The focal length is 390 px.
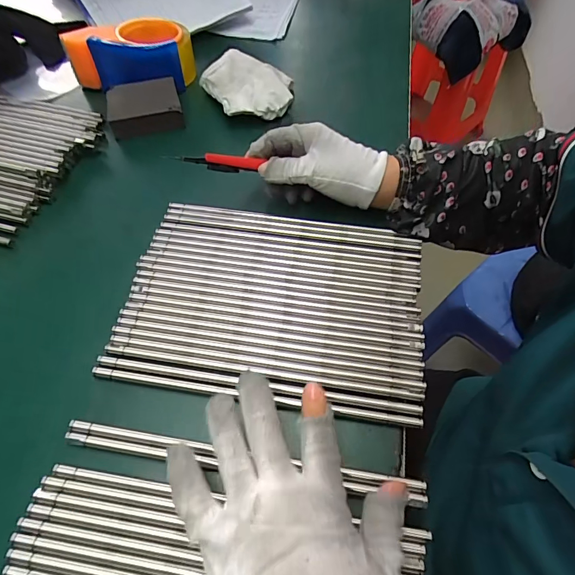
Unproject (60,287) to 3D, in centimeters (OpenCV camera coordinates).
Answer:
(-20.1, 0.0, 34.1)

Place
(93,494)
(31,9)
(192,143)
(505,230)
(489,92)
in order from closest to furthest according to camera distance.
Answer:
(93,494) < (505,230) < (192,143) < (31,9) < (489,92)

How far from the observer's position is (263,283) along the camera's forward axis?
33.7 cm

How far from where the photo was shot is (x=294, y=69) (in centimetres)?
51.6

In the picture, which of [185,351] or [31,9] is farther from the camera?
[31,9]

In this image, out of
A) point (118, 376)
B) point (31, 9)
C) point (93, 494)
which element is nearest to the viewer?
point (93, 494)

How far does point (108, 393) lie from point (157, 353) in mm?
44

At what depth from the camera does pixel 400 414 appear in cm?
27.6

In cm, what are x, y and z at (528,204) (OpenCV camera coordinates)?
(21.2, -7.3, 34.0)

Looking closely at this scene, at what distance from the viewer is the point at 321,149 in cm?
33.3

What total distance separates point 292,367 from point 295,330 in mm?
31

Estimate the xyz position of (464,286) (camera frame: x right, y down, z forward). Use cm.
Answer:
(33.1, -0.3, 72.4)

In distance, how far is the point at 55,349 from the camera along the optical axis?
0.992ft

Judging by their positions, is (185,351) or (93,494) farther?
(185,351)

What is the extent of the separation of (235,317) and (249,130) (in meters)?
0.24

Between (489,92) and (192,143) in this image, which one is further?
(489,92)

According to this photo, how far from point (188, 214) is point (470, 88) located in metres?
1.32

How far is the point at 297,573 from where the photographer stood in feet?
0.59

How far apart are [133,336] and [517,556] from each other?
0.28 meters

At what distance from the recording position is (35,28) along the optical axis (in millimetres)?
528

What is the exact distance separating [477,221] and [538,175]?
6.0cm

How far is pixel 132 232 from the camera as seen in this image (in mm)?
375

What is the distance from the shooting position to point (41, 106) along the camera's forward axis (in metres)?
0.46
